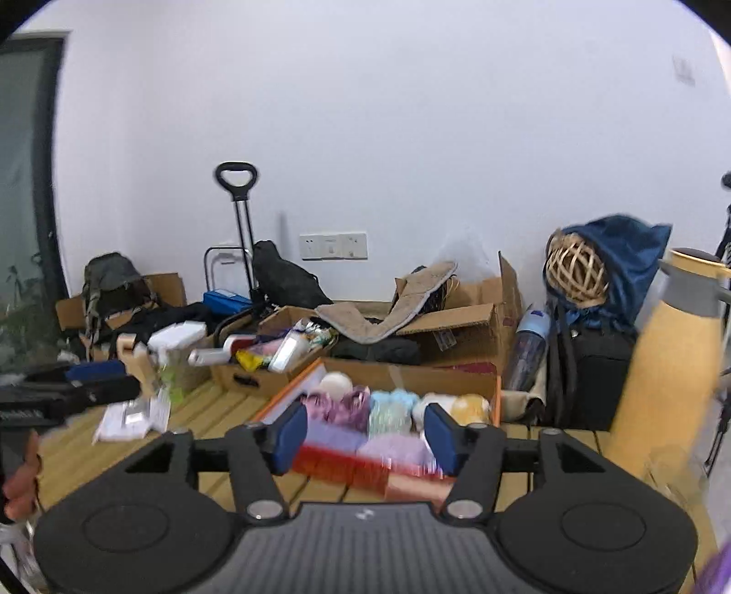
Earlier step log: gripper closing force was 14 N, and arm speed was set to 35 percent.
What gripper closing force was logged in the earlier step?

The logged gripper closing force was 14 N.

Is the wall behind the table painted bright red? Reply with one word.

No

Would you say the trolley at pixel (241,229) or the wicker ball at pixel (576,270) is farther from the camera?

trolley

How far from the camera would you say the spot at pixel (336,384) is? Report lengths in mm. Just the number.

585

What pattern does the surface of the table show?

It has parallel dark lines running between light wood-coloured slats.

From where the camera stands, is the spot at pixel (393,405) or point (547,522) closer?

point (547,522)

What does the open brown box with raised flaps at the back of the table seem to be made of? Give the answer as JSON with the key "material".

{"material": "cardboard"}

